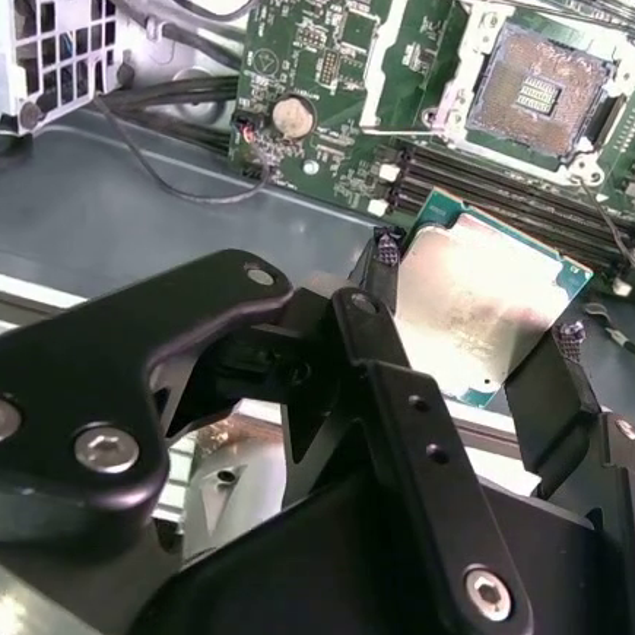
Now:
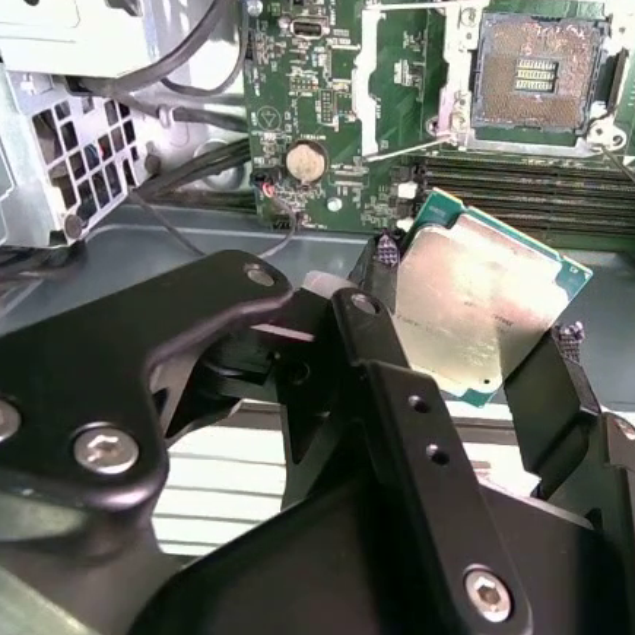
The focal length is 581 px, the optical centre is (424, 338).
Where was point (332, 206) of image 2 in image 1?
[307, 168]
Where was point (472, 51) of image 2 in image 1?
[485, 55]
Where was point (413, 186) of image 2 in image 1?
[396, 169]
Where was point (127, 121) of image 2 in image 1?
[110, 21]
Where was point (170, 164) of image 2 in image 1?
[144, 79]
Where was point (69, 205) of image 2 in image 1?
[30, 91]
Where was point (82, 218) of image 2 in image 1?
[41, 109]
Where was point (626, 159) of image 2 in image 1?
[599, 197]
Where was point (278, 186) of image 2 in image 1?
[257, 133]
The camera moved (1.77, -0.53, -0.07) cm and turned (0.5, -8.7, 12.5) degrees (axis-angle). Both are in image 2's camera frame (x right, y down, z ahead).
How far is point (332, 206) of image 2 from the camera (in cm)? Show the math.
Same point in image 1: (307, 168)
Lens distortion: small
Corrected for the turn = (307, 168) rotated by (-0.5, 8.7, -12.5) degrees = (364, 196)
Shift in x = 364 - 332 = 32 px
Pixels from centre = 364 - 424 = -60 px
Depth = (focal length * move right - pixels from centre * move ahead) / shift = (581 * 1.77 - (-60) * (-0.07)) / 32 = (1028.37 - 4.2) / 32 = 1024.17 / 32 = 32.0 cm
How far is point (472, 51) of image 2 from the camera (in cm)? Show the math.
Same point in image 1: (485, 55)
Lens distortion: small
Corrected for the turn = (485, 55) rotated by (-0.5, 8.7, -12.5) degrees = (511, 40)
Shift in x = 511 - 472 = 39 px
Pixels from centre = 511 - 424 = 87 px
Depth = (focal length * move right - pixels from centre * move ahead) / shift = (581 * 1.77 - 87 * (-0.07)) / 39 = (1028.37 - (-6.09)) / 39 = 1034.46 / 39 = 26.5 cm
